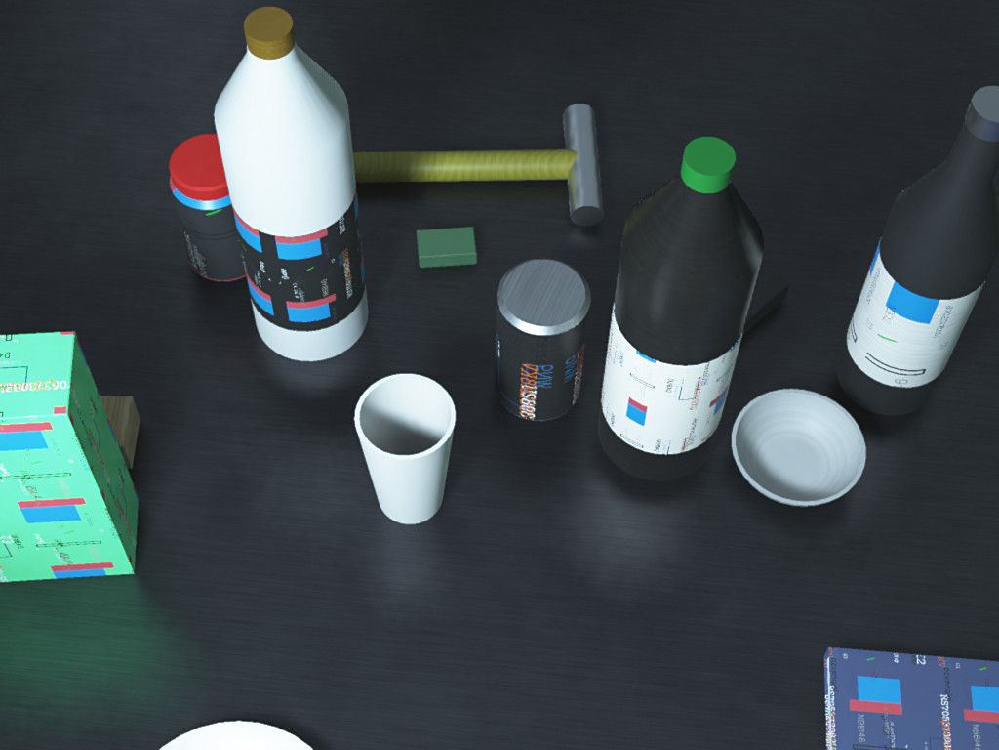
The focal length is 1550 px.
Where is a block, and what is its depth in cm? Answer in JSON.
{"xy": [446, 247], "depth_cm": 123.5}
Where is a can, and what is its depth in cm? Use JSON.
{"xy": [540, 338], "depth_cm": 106.9}
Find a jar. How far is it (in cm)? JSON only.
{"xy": [206, 209], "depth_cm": 114.9}
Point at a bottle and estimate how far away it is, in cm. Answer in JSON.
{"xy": [927, 272], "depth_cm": 102.8}
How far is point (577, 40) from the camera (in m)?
1.381
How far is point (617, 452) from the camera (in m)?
1.132
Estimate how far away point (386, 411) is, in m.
1.076
